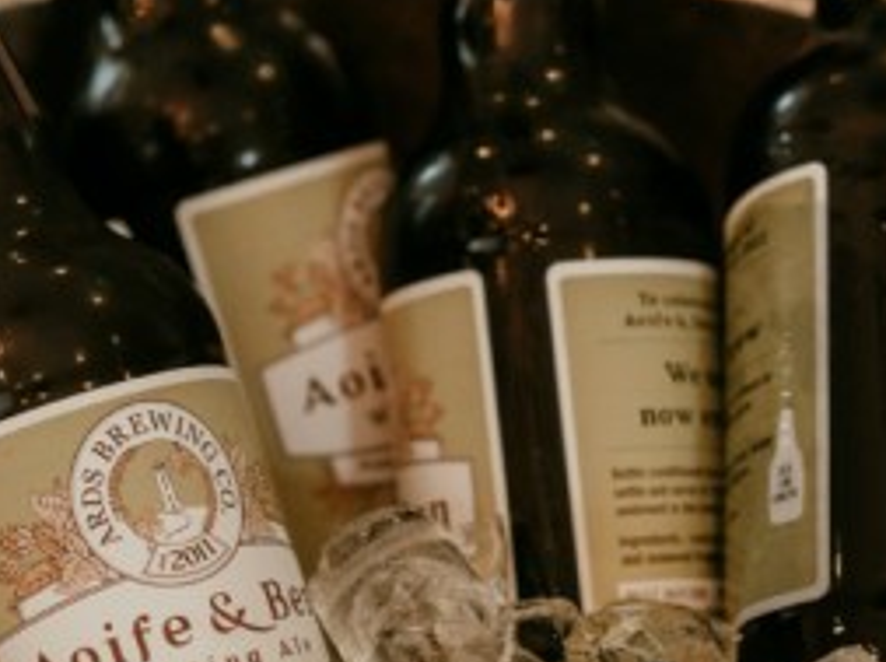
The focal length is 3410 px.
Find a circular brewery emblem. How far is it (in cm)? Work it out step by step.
Position in the image: (159, 495)
Edges: (110, 415), (204, 572)
Span in pixels = √((204 - 110)² + (572 - 415)²) = 183 px
True span ≈ 3.7 cm
Depth = focal length · true span / span in pixels = 3410 · 3.7 / 183 = 68.9 cm
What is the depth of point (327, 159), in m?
0.81
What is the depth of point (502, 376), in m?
0.75
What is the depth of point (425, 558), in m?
0.71
